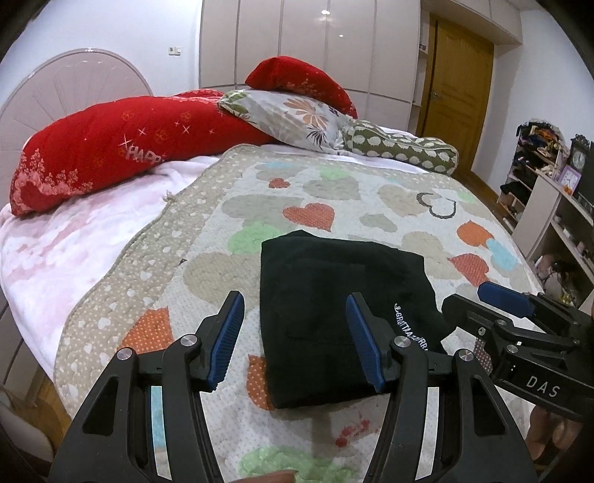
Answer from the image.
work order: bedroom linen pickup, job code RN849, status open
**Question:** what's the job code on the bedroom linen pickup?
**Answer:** the job code is RN849.

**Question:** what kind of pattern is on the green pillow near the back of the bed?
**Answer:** it has a pattern of light spots on green.

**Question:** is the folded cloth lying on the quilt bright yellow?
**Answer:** no, the folded cloth on the quilt is black.

**Question:** How far does the patterned bolster near (401, 149) lie from the point of view of this shot? Use centimeters.
**Answer:** 63.9

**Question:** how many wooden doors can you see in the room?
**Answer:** there's one wooden door.

**Question:** Tell me whether the floral pillow near (293, 119) is closer to the camera than the wooden door near (460, 86).
**Answer:** Yes.

**Question:** What's the z-distance of the heart-patterned quilt near (297, 201) from the camera? Use centimeters.
**Answer:** 42.6

**Question:** What is the Euclidean distance between the wooden door near (460, 86) and the patterned bolster near (401, 149)? Use centimeters.
**Answer:** 245.0

